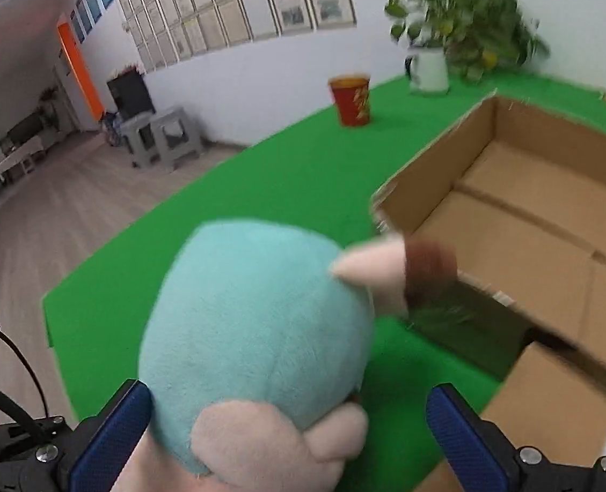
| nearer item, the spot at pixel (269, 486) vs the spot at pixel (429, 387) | The spot at pixel (269, 486). |
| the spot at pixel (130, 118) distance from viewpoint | 2.69 metres. |
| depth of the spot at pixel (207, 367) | 0.09 metres. |
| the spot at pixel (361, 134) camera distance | 0.45 metres. |
